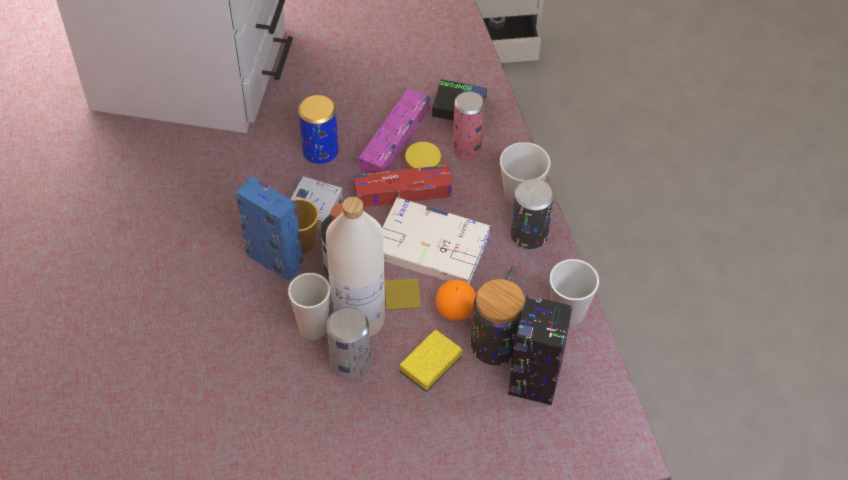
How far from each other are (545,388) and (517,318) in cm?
12.1

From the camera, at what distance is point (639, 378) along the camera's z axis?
2.824m

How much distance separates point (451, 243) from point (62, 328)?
2.190ft

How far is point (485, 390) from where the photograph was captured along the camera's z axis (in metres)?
2.111

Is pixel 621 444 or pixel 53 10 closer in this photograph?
pixel 621 444

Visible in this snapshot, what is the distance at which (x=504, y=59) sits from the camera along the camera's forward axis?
3.328 m

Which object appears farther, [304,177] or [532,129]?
[532,129]

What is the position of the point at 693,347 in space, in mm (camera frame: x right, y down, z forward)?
(592, 236, 2870)

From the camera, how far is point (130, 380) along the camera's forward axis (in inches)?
83.28

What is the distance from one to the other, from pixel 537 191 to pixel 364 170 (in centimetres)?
34.5

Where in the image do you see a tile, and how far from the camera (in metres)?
(402,294), 2.214 metres

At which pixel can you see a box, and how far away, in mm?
(539, 349), 1970 mm

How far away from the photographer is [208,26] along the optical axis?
2204 millimetres

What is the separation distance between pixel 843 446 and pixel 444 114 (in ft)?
3.651

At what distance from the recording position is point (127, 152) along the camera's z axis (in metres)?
2.390

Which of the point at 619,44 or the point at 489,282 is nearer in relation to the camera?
the point at 489,282

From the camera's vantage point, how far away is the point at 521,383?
2066 mm

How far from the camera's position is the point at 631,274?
298.0 cm

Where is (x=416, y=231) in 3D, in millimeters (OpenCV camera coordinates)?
(-13, -15, 2263)
